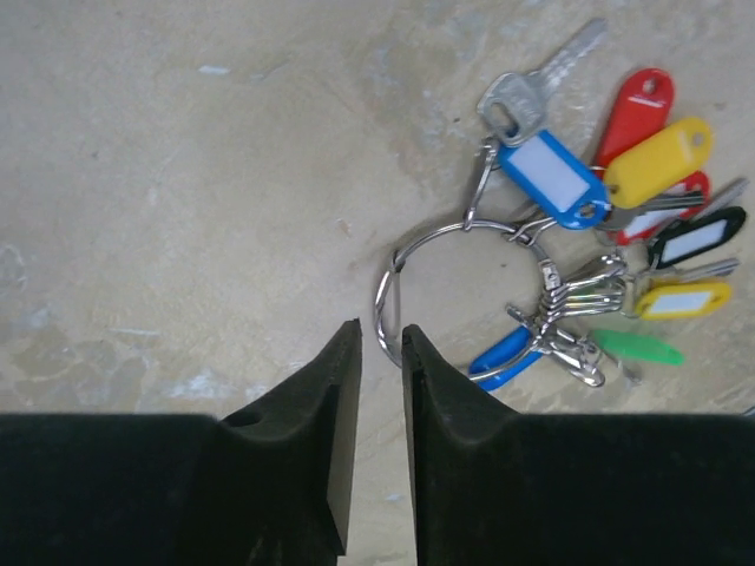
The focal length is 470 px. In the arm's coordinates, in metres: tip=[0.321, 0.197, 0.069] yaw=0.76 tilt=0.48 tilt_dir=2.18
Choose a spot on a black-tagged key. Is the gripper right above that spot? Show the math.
Black-tagged key: pixel (688, 238)
Where the gripper would land: (372, 272)
Gap right in the picture ≈ 0.140 m
Gap up in the picture ≈ 0.013 m
Picture right, in the arm's axes = (cos(yaw), sin(yaw)) = (cos(0.76), sin(0.76)) = (0.725, 0.689)
Picture up, in the arm's axes = (-sin(yaw), cos(yaw)) = (-0.689, 0.725)
Move = gap right × picture right + gap up × picture up = 0.140 × (0.725, 0.689) + 0.013 × (-0.689, 0.725) = (0.093, 0.106) m
Goal = tip + move = (0.321, 0.197) + (0.093, 0.106) = (0.414, 0.303) m
Distance to move = √(0.093² + 0.106²) = 0.141 m
Lined up (within 0.02 m)? 0.141 ≥ 0.02, so no
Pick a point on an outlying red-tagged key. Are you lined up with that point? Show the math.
Outlying red-tagged key: pixel (643, 103)
Where the gripper would land: (372, 272)
Gap right in the picture ≈ 0.104 m
Gap up in the picture ≈ 0.069 m
Picture right, in the arm's axes = (cos(yaw), sin(yaw)) = (cos(0.76), sin(0.76)) = (0.725, 0.689)
Picture up, in the arm's axes = (-sin(yaw), cos(yaw)) = (-0.689, 0.725)
Move = gap right × picture right + gap up × picture up = 0.104 × (0.725, 0.689) + 0.069 × (-0.689, 0.725) = (0.028, 0.122) m
Goal = tip + move = (0.321, 0.197) + (0.028, 0.122) = (0.349, 0.319) m
Distance to move = √(0.028² + 0.122²) = 0.125 m
Lined up (within 0.02 m)? 0.125 ≥ 0.02, so no
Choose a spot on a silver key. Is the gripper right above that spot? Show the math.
Silver key: pixel (619, 218)
Where the gripper would land: (372, 272)
Gap right in the picture ≈ 0.105 m
Gap up in the picture ≈ 0.023 m
Picture right, in the arm's axes = (cos(yaw), sin(yaw)) = (cos(0.76), sin(0.76)) = (0.725, 0.689)
Picture up, in the arm's axes = (-sin(yaw), cos(yaw)) = (-0.689, 0.725)
Move = gap right × picture right + gap up × picture up = 0.105 × (0.725, 0.689) + 0.023 × (-0.689, 0.725) = (0.060, 0.089) m
Goal = tip + move = (0.321, 0.197) + (0.060, 0.089) = (0.381, 0.286) m
Distance to move = √(0.060² + 0.089²) = 0.107 m
Lined up (within 0.02 m)? 0.107 ≥ 0.02, so no
